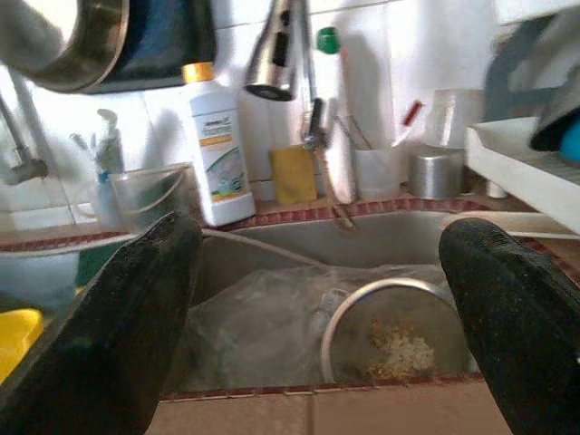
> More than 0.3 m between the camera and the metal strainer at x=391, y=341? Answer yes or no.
Yes
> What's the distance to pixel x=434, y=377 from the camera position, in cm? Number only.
24.2
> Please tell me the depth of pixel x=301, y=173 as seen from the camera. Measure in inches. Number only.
22.8
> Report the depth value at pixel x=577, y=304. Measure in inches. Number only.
2.4
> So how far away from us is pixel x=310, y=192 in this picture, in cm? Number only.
59.0
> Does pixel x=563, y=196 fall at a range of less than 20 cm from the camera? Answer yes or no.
No
